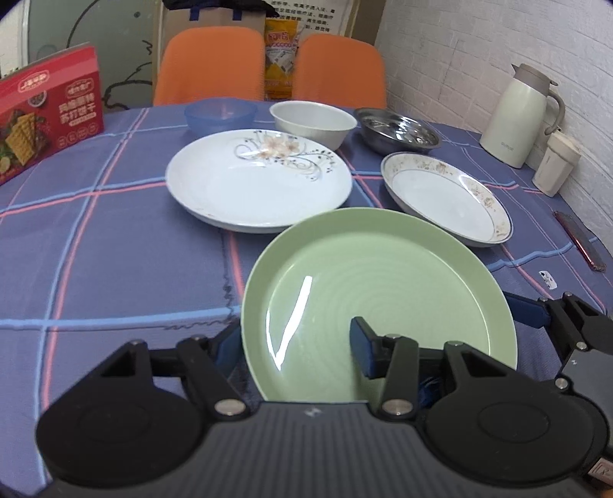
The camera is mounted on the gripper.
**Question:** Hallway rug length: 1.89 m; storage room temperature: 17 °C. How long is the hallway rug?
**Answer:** 1.89 m

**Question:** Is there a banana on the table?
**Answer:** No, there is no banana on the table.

**Question:** Any idea how far pixel (347, 290) is from the table at (95, 245)?
**Answer:** 22cm.

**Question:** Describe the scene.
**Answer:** A black gripper is at a pale green plate above a table with a blue checked cloth. Other plates, bowls, a white jug and a red box sit on the table. Two orange chairs and a white brick wall are behind it.

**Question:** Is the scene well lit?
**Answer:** Yes, the scene is evenly lit and bright enough to see the objects clearly.

